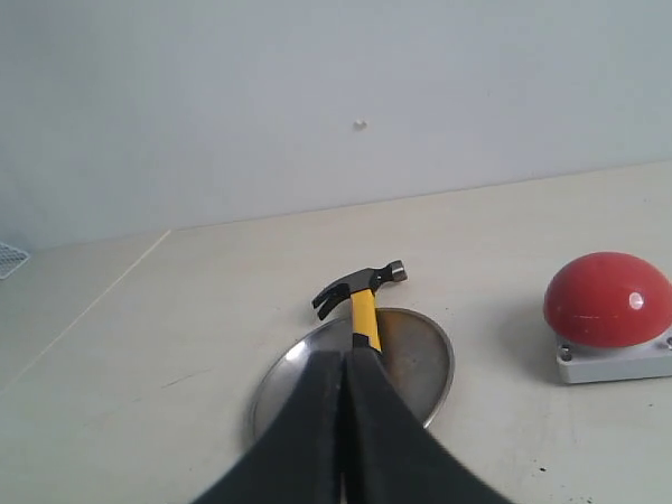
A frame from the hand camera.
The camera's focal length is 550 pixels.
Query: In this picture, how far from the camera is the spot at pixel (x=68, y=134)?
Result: 995 mm
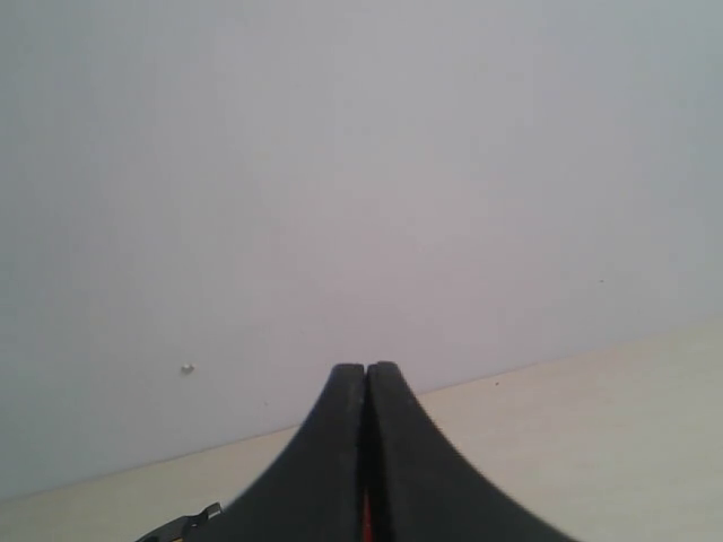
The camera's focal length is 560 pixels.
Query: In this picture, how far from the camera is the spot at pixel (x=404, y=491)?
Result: 71 mm
